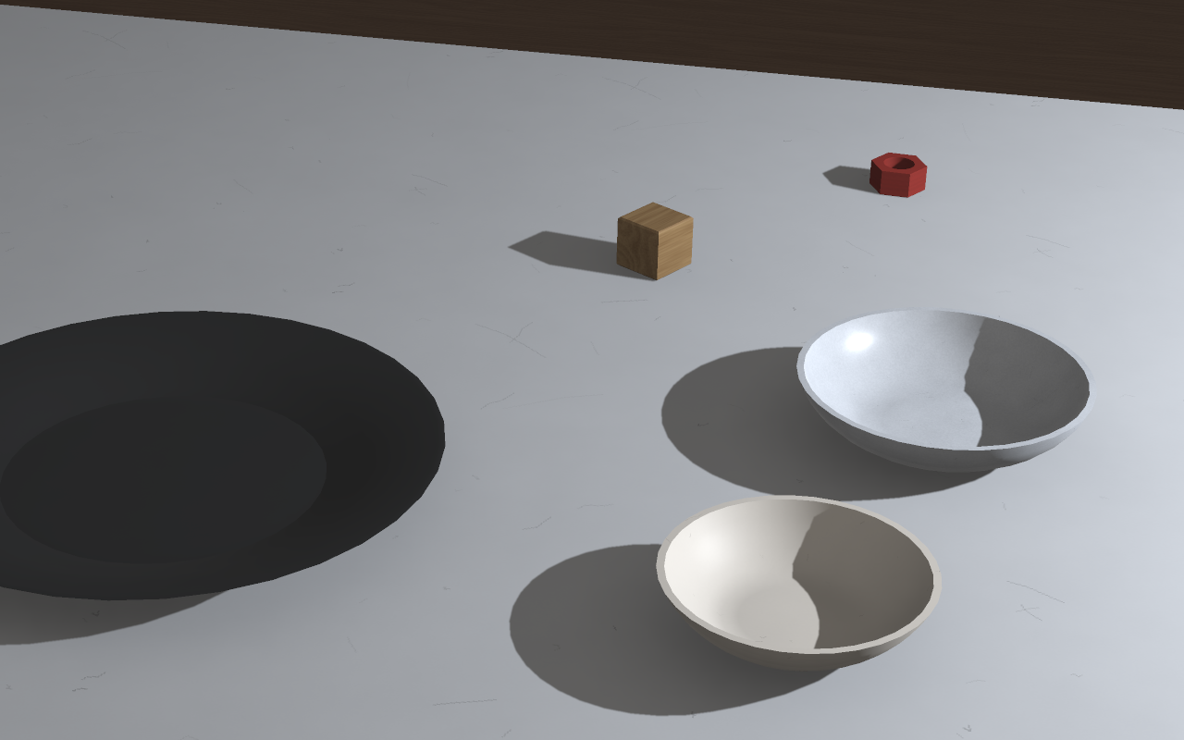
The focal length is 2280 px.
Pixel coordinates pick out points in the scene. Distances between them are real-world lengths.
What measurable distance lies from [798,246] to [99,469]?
384 millimetres

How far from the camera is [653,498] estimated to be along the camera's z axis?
929 mm

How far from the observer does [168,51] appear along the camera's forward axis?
1.361 metres

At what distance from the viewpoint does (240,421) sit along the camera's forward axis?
96.9cm

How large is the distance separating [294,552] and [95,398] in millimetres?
165

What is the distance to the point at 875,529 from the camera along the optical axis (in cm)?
87.1

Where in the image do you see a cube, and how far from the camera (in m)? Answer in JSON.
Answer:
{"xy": [654, 240], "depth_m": 1.095}

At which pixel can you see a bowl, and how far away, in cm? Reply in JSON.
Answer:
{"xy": [798, 581], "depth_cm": 87.1}

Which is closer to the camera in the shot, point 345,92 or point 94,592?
point 94,592

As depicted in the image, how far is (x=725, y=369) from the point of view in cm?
102.7

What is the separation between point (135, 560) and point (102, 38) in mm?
586

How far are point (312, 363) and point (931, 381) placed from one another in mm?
273

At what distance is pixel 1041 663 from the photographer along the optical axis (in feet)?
2.738

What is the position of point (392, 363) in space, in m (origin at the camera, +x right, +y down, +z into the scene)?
(-0.086, -0.003, 0.982)

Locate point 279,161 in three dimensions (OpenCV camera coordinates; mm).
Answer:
(-167, -112, 1221)

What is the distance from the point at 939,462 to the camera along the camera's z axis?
922 millimetres

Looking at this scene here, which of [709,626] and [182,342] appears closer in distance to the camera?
[709,626]

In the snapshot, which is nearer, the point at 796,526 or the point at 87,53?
the point at 796,526

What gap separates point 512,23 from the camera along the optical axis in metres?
4.002
